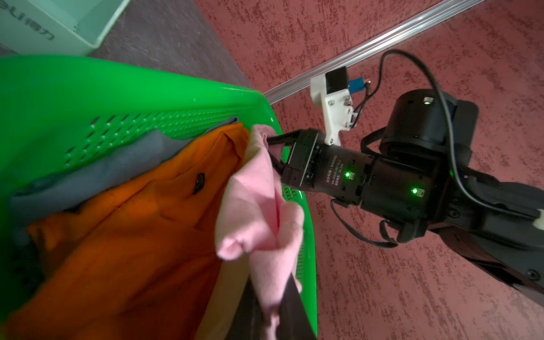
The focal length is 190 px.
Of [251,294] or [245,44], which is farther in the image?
[245,44]

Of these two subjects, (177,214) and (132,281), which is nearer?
(132,281)

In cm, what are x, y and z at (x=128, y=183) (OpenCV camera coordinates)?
(-9.4, 0.9, 12.6)

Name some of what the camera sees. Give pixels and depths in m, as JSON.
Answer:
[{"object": "bright orange folded t-shirt", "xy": [132, 220], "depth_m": 0.125}]

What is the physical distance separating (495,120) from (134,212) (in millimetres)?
697

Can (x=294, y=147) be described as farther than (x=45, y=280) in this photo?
Yes

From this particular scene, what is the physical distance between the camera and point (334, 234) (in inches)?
19.71

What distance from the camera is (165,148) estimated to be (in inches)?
6.21

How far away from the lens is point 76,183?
10.0 cm

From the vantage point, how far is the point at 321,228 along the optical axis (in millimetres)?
518

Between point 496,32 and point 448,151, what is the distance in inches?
24.02

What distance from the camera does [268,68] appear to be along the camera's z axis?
0.623m

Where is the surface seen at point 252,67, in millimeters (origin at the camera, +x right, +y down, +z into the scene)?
(-54, -302, 608)

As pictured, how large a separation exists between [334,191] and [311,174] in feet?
0.099

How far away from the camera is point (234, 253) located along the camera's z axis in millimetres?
86

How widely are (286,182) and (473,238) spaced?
0.155 m

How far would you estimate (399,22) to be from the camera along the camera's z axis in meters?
0.564

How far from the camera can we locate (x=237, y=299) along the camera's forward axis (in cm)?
11.2
